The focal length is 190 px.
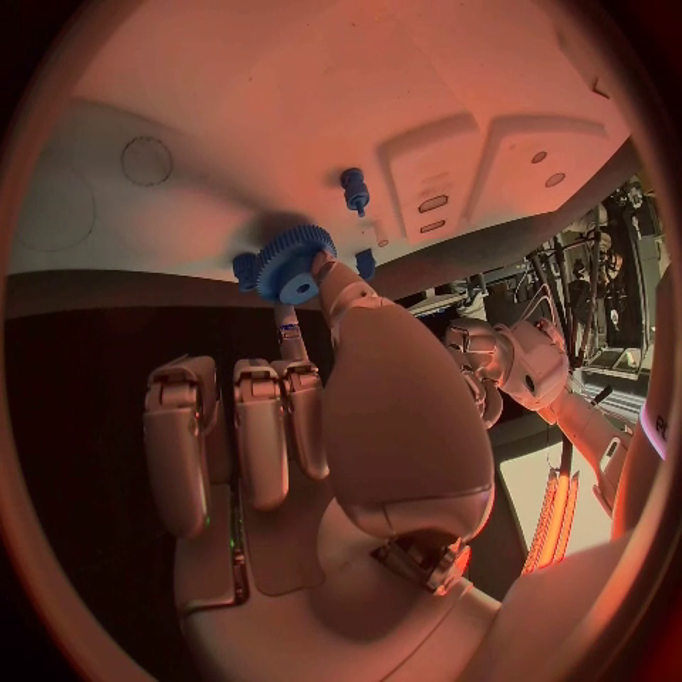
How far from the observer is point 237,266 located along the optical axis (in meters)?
0.137

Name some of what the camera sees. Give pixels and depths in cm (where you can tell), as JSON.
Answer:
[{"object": "gear", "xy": [290, 266]}, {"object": "peg", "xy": [354, 186], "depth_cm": 9.0}, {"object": "board", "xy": [471, 87]}]

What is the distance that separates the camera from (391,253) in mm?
219

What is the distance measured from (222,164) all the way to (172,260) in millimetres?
82

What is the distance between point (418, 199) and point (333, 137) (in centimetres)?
7.4

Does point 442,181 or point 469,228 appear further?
point 469,228

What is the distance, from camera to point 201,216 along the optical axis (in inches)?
3.28

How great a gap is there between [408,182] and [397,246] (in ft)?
0.371

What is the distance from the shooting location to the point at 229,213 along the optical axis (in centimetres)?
9.2

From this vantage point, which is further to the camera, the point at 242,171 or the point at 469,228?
the point at 469,228

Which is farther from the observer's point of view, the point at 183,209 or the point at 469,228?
the point at 469,228

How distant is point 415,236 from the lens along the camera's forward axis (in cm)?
16.7

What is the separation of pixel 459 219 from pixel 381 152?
0.397 feet

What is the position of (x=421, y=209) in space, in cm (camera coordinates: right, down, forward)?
(6.5, -8.0, 12.5)

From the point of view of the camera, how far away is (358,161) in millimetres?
84

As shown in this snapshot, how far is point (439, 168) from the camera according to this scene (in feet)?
0.277

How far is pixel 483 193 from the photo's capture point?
4.14 inches

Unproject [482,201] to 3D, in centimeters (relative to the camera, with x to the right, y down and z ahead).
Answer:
(12.2, -9.3, 11.5)
